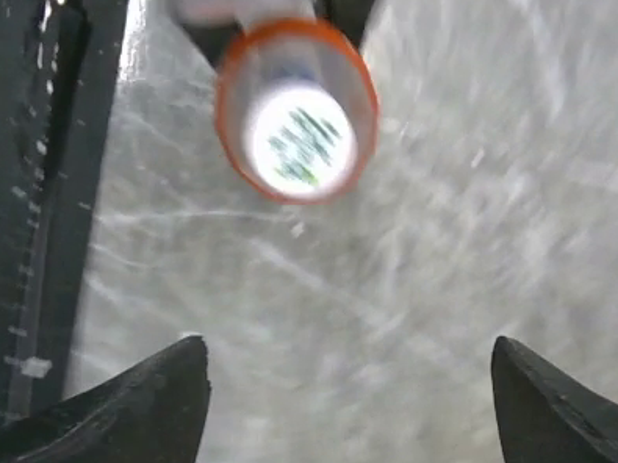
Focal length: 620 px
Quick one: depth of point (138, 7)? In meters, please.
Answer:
0.419 meters
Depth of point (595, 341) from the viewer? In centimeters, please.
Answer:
47.6 centimeters
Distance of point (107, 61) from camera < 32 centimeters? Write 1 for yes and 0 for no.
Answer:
0
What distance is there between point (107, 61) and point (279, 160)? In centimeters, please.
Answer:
28.8 centimeters
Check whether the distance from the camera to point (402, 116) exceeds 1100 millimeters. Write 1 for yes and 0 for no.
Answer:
0
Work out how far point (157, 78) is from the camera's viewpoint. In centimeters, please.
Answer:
42.1 centimeters
